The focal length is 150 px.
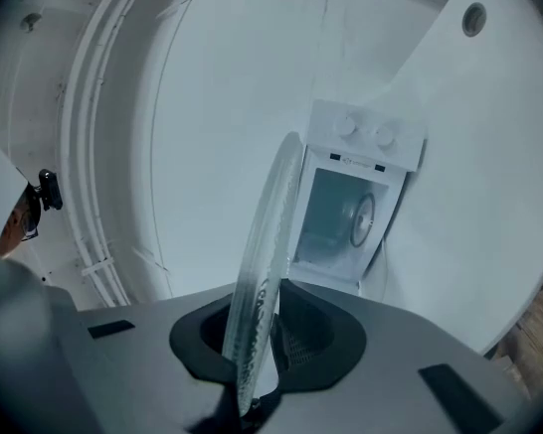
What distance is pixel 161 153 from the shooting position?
0.858m

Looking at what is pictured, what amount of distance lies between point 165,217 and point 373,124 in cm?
131.3

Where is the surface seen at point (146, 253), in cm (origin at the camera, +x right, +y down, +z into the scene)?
(-137.5, 42.7, 138.6)

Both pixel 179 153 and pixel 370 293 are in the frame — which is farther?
pixel 179 153

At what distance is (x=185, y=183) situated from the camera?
85.1 cm

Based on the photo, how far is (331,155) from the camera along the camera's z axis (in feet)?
0.992

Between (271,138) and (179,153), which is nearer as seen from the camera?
(271,138)

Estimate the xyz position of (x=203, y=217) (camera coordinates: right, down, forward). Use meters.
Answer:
(-0.418, 0.004, 0.882)

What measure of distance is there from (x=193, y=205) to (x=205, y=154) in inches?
12.85

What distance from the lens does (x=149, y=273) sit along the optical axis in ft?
4.958

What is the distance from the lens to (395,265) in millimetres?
271

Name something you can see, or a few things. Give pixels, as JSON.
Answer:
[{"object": "plate", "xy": [264, 279]}]

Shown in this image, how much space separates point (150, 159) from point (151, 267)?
121.2 cm

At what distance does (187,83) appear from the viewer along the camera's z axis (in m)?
0.641

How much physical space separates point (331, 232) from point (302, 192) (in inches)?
13.04

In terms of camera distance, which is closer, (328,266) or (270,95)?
(328,266)

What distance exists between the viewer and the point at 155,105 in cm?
76.5

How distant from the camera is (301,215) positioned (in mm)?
377
